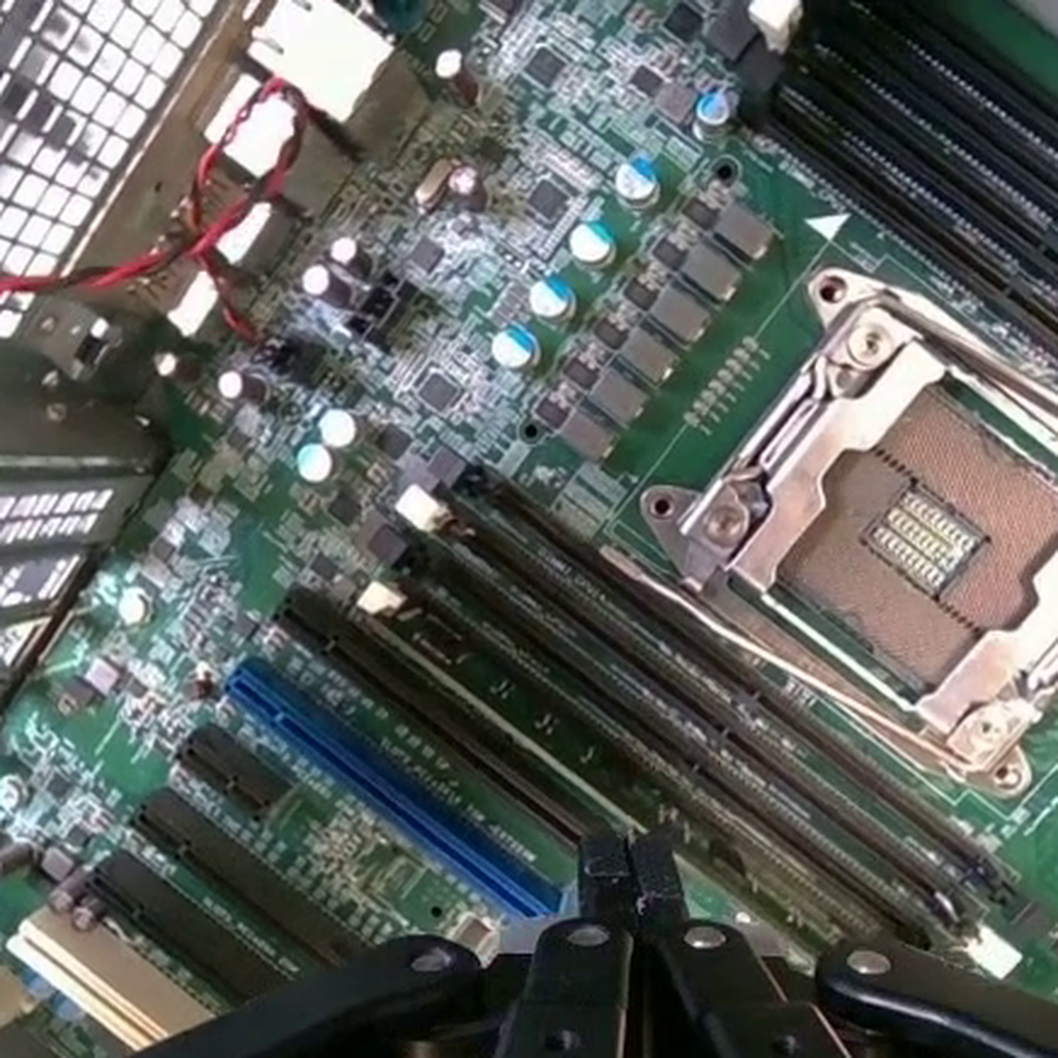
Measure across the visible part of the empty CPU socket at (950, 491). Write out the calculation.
Physical size ≈ 7.3 cm
Opposite edges: (818, 666), (1033, 382)
Apparent size = √((1033 - 818)² + (666 - 382)²) = 356 px
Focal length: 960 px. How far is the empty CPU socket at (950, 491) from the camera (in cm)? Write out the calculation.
Distance = focal length · physical size / apparent size = 960 · 7.3 / 356 = 19.7 cm
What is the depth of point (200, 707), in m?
0.226
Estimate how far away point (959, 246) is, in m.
0.188
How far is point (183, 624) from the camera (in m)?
0.223
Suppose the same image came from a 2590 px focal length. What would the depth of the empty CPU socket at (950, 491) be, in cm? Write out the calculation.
Distance = focal length · physical size / apparent size = 2590 · 7.3 / 356 = 53.1 cm
